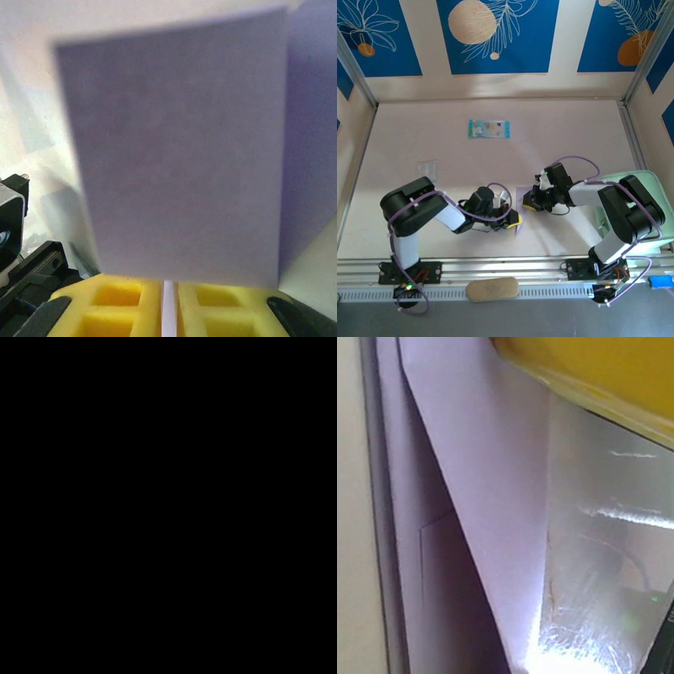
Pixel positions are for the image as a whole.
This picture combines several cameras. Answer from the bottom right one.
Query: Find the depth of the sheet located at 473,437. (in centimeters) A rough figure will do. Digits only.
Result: 8
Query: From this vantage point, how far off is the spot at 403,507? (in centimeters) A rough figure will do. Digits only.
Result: 7
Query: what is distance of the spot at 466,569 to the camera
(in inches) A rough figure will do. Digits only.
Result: 3
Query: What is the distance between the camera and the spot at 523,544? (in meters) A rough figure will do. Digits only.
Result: 0.09
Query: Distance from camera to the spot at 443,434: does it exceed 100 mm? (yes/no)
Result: No.
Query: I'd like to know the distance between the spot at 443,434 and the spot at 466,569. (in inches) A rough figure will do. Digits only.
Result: 1
